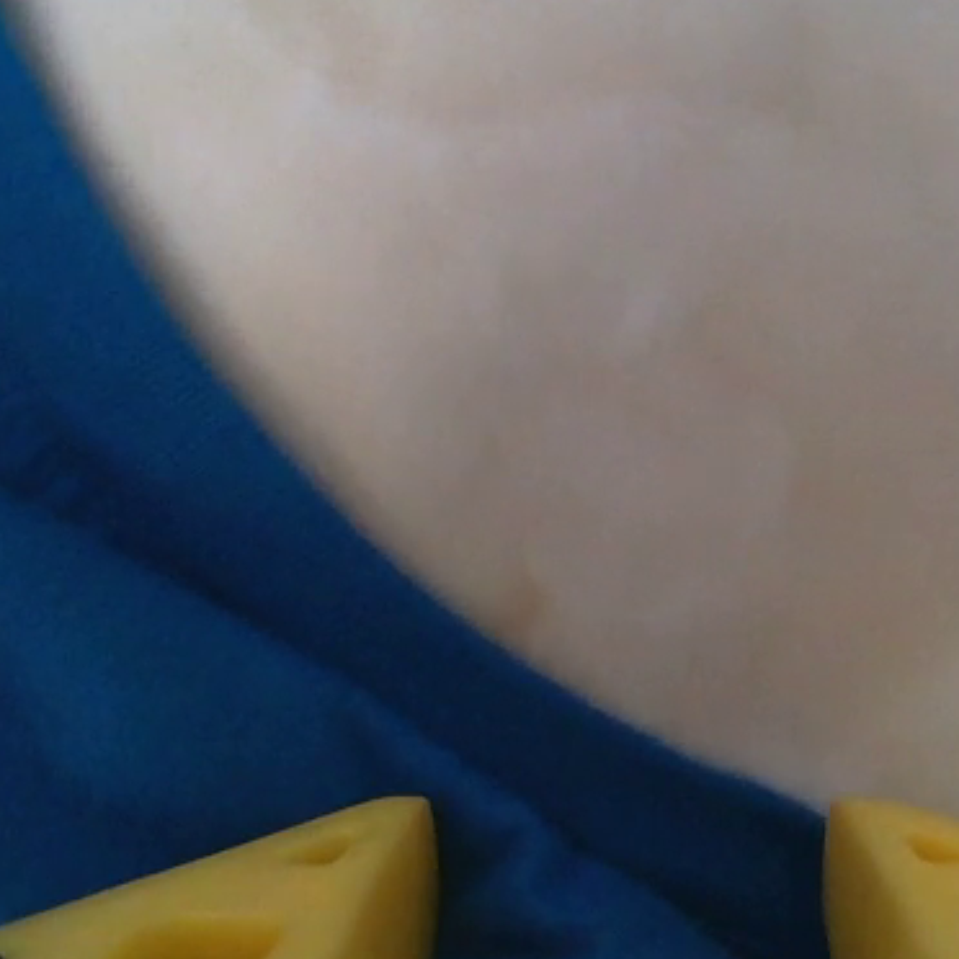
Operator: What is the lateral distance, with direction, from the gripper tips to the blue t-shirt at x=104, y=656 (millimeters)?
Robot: Left by 49 mm.
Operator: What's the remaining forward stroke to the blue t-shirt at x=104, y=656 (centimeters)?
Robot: 0.8 cm.
